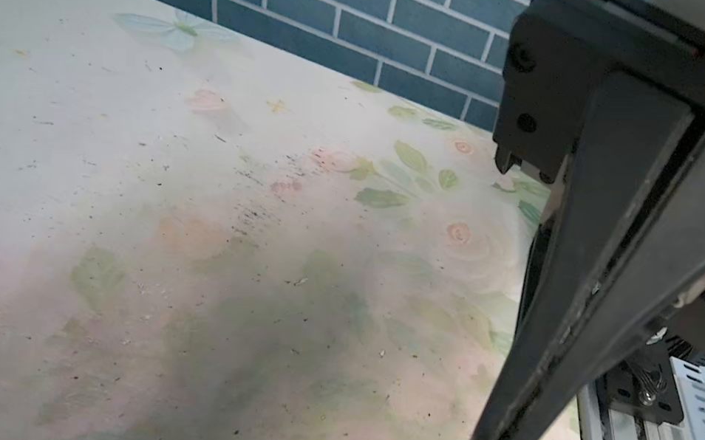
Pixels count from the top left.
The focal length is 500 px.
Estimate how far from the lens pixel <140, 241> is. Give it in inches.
Roughly 14.9 in.
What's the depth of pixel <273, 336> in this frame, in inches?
Roughly 13.3 in.
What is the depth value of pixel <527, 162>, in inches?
Roughly 6.3 in.
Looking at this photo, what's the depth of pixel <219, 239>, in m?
Roughly 0.393 m.
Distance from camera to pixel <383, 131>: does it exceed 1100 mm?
No.
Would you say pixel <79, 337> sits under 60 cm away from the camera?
Yes.
